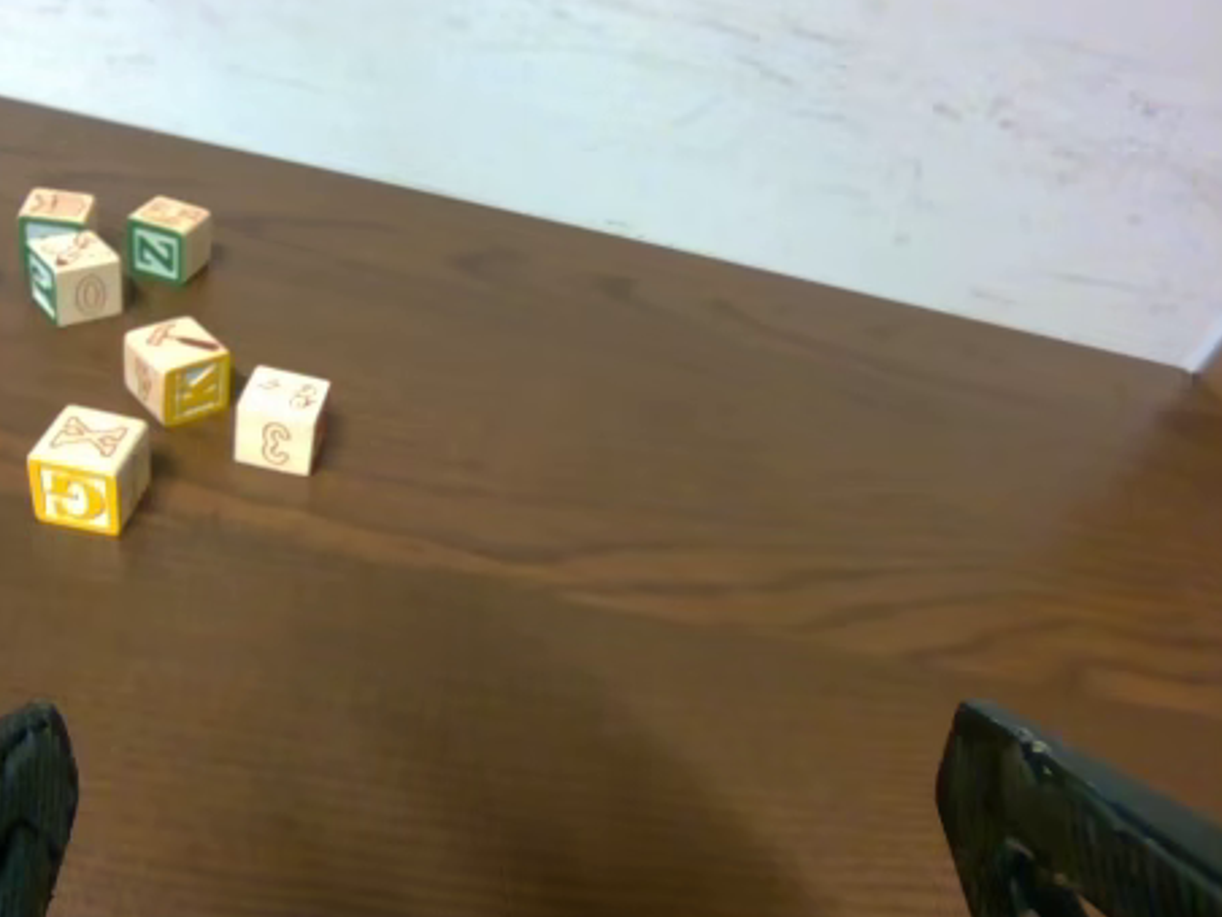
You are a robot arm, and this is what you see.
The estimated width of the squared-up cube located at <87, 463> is 0.040 m.
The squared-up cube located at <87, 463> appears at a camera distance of 0.291 m.
